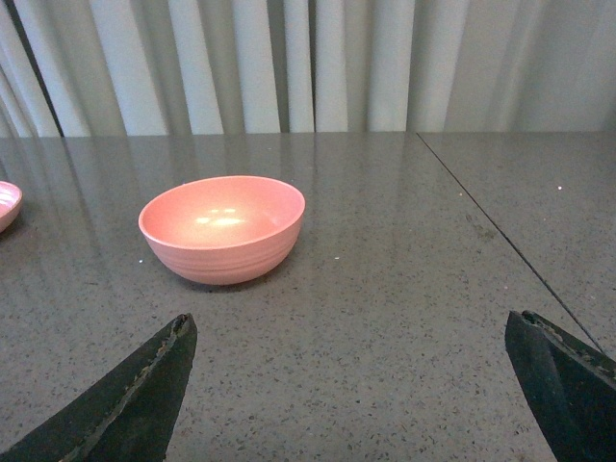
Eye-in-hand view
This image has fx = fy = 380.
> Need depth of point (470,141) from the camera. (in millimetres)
642 mm
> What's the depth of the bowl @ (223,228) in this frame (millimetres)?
395 mm
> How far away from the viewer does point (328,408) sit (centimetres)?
21.8 cm
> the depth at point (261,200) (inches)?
15.5 in
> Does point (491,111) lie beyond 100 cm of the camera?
no
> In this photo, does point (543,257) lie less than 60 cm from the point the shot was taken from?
yes
